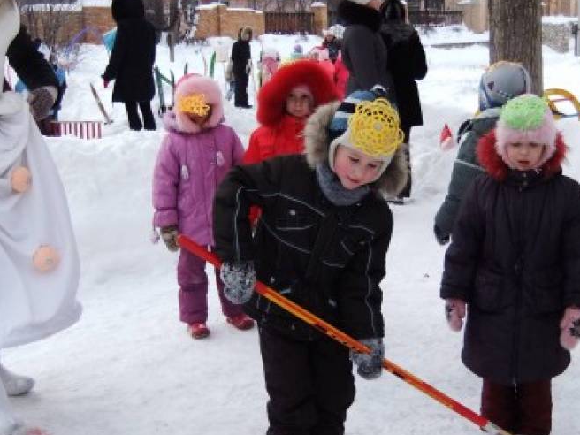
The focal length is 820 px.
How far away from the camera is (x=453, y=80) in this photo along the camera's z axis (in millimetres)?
20104

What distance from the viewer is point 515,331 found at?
318cm

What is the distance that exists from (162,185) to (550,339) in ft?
7.64

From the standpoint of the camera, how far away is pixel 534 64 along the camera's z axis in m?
8.44

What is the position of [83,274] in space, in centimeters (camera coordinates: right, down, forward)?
(-149, 42, 598)

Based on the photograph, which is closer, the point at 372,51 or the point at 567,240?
the point at 567,240

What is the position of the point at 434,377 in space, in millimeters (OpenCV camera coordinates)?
(745, 821, 4159)

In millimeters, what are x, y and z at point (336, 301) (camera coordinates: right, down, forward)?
(176, 316, 3079)

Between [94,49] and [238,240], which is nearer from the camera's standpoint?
[238,240]

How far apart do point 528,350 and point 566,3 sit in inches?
1828

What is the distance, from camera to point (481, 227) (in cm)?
324

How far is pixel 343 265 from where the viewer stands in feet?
9.87

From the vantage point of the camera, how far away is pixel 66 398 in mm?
3977

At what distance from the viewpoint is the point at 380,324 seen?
3065 mm

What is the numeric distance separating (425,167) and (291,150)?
14.1 feet

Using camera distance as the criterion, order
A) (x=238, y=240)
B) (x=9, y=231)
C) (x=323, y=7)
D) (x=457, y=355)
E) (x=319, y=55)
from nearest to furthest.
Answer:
(x=238, y=240) → (x=9, y=231) → (x=457, y=355) → (x=319, y=55) → (x=323, y=7)

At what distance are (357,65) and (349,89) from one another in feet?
0.97

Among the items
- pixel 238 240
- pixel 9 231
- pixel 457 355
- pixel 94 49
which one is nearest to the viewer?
pixel 238 240

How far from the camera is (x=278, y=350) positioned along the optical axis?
302 centimetres

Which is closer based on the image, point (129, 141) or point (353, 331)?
point (353, 331)

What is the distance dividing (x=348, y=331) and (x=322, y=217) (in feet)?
1.48

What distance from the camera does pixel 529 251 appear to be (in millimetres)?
3131

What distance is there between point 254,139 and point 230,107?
20.8 feet
